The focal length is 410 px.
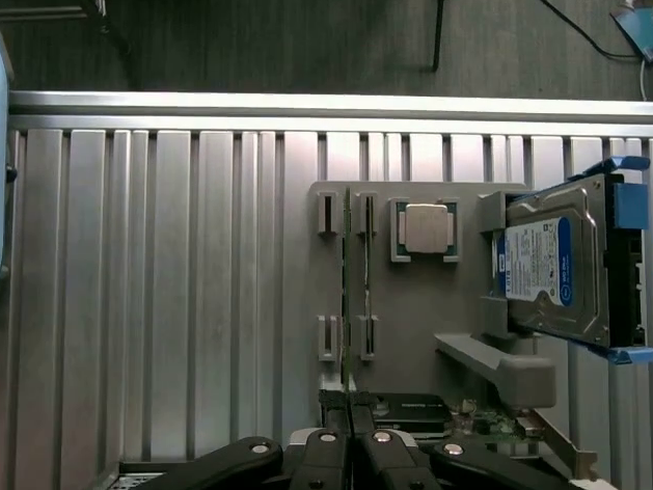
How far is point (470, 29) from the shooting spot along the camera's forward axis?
4.270 feet

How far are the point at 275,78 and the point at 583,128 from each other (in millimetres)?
1020

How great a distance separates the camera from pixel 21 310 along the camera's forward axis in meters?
0.366

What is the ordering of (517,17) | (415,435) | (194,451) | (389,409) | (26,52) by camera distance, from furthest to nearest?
(517,17) → (26,52) → (194,451) → (389,409) → (415,435)

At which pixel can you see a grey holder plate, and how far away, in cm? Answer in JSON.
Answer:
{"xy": [432, 307], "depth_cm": 37.5}

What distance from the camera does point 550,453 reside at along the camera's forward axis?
37.1 centimetres

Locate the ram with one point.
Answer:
[348, 299]

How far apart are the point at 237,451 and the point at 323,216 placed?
0.891 feet

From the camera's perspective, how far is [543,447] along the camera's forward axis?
37.3 cm

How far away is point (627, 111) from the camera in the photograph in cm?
40.2

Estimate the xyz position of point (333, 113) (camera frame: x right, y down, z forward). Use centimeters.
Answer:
(0.7, -12.6, 39.4)

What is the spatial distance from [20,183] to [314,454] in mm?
408

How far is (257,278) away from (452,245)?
0.588ft

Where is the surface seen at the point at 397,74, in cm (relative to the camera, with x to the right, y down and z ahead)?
(21.9, -53.1, 127.3)

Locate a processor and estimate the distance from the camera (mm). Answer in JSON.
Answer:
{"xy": [425, 227], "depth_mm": 365}

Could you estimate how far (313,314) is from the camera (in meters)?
0.372

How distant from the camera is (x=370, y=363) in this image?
1.208 feet

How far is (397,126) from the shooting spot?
393 millimetres

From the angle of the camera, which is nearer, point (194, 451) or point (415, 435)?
point (415, 435)

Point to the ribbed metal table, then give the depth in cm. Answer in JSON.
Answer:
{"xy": [151, 307], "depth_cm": 37.3}

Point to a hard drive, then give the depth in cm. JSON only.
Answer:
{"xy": [551, 268], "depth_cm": 28.3}
